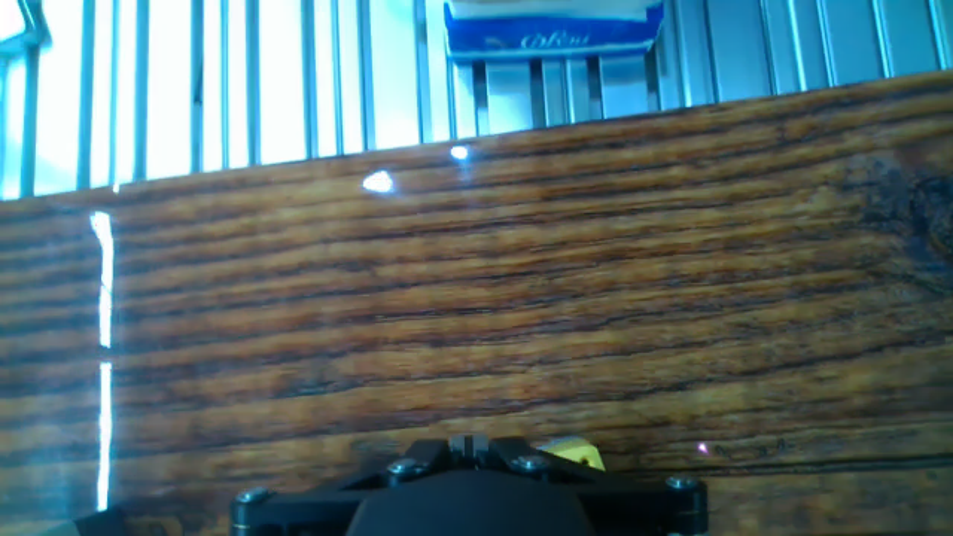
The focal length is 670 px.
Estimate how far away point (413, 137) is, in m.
0.46
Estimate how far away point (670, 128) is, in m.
0.46
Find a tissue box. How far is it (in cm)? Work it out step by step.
Pixel: (498, 30)
Opposite edges: (447, 29), (658, 29)
Size in pixels = 658 - 447 = 211 px
Actual size ≈ 13.8 cm
Distance = focal length * actual size / size in pixels = 670 * 13.8 / 211 = 43.8 cm
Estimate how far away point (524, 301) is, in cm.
44.3
